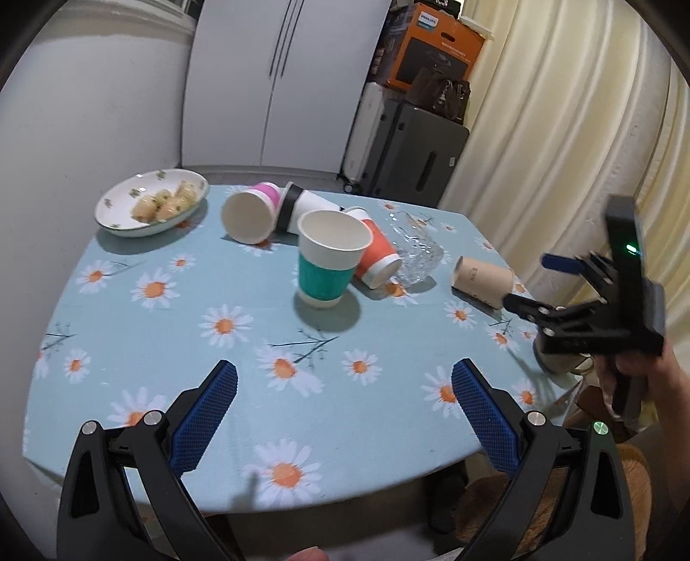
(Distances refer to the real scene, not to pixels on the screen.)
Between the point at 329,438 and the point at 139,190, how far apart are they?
50.9 centimetres

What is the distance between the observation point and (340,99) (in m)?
1.261

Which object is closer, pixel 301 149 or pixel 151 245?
pixel 151 245

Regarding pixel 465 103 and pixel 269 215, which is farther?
pixel 465 103

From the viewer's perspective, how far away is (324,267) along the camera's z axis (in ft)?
0.839

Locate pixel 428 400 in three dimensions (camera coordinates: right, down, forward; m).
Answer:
(0.085, 0.116, 0.252)

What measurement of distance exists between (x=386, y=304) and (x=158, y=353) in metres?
0.271

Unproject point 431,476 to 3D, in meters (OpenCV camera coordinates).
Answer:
(0.214, 0.475, 0.528)

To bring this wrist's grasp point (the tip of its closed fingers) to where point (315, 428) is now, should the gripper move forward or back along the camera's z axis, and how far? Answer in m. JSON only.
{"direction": "forward", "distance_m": 0.076}

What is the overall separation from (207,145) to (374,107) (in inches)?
38.72

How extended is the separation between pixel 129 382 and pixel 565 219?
3.787ft

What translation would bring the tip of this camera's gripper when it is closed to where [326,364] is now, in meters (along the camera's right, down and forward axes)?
(-0.020, 0.039, 0.126)

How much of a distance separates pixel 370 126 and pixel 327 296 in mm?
1349

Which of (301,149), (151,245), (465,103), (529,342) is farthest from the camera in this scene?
(301,149)

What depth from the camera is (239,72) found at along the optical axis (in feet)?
3.232

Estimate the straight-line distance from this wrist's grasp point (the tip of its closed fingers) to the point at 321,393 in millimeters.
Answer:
121

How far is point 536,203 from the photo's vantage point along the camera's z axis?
0.811 meters

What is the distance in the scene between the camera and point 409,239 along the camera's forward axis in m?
0.349

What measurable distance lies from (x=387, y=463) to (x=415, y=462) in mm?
29

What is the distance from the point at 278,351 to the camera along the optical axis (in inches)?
9.90

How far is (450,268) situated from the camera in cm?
44.2

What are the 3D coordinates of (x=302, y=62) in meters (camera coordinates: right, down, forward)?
(-0.238, -1.226, 1.040)

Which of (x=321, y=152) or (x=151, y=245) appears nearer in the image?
(x=151, y=245)

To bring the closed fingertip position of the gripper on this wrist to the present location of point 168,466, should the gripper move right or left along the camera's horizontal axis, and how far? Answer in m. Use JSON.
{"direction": "left", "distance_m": 0.046}

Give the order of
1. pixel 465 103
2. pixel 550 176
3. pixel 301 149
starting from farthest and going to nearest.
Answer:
pixel 301 149, pixel 465 103, pixel 550 176

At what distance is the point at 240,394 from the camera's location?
20.9 centimetres

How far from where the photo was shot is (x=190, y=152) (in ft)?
4.041
